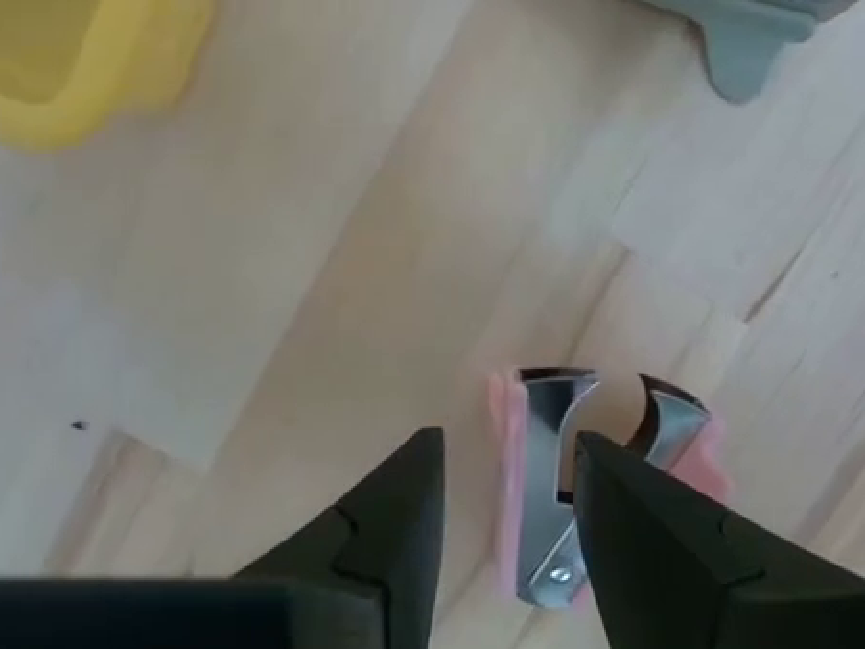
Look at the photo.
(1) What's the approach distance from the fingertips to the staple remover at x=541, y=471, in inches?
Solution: 0.6 in.
